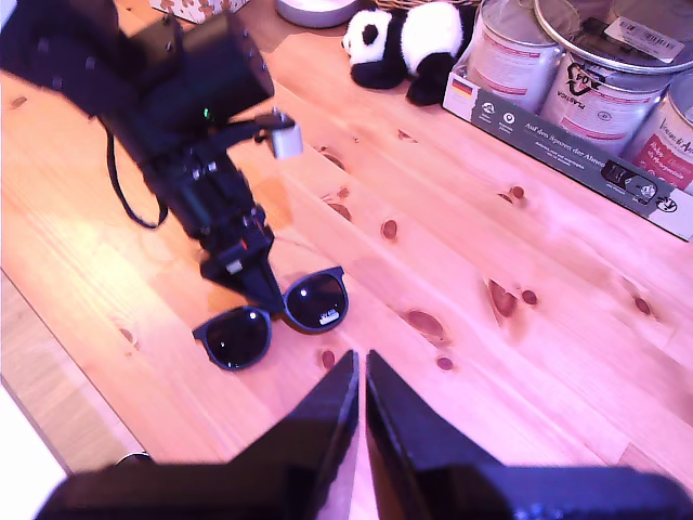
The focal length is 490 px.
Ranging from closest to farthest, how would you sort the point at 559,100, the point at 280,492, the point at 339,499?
the point at 280,492 < the point at 339,499 < the point at 559,100

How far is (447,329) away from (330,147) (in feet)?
0.825

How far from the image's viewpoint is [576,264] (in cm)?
48.7

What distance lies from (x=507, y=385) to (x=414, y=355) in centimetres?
8.2

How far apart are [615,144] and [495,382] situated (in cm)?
27.9

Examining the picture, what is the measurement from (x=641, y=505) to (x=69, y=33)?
0.316 m

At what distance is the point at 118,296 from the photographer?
45.2 cm

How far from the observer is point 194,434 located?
389mm

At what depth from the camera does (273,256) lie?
481 mm

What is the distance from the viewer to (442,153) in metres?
0.562

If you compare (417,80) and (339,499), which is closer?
(339,499)

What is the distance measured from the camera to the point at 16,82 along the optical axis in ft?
1.979

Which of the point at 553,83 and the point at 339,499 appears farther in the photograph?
the point at 553,83

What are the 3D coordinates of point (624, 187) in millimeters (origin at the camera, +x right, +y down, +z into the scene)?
(280, -77, 510)

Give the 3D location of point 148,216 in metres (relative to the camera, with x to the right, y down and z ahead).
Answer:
(-0.209, -0.048, 0.501)

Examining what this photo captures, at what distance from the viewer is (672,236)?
50.8cm

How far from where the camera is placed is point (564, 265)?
0.486 m

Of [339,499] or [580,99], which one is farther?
[580,99]

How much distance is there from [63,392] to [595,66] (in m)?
0.553

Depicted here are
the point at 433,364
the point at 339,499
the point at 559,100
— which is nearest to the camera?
the point at 339,499

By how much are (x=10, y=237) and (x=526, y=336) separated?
503 mm

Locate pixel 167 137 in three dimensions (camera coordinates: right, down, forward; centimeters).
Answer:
(-12.5, -8.4, 33.0)

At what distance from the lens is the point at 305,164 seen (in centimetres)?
54.7
